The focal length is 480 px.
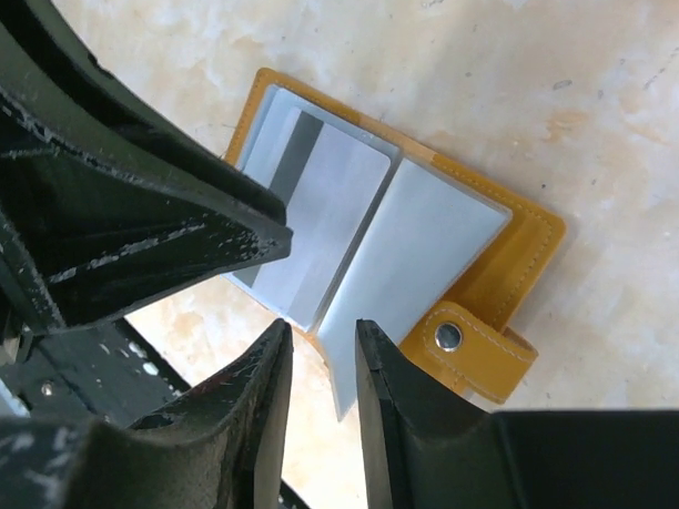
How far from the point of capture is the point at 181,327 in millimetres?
276

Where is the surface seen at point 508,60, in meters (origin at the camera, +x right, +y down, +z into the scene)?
(0.064, -0.074, 0.182)

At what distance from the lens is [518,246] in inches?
6.69

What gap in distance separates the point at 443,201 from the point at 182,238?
9.4cm

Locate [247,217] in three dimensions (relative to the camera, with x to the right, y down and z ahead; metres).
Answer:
(-0.031, -0.012, 0.160)

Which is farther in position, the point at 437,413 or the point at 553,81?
the point at 553,81

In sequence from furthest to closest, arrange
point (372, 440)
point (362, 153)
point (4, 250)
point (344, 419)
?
point (344, 419) → point (362, 153) → point (4, 250) → point (372, 440)

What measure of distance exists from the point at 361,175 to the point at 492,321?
0.08 metres

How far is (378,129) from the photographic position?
0.21m

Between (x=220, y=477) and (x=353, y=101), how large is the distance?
0.19 meters

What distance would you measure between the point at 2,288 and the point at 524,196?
17.5 centimetres

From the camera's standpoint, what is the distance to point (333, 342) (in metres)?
0.21

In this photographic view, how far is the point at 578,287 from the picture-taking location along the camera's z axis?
0.572 ft

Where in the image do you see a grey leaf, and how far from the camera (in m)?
(411, 247), 0.187 m

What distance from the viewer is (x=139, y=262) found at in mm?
157

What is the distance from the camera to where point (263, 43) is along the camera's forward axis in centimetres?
23.7

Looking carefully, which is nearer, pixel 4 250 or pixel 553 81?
pixel 4 250

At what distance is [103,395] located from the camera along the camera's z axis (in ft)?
1.01
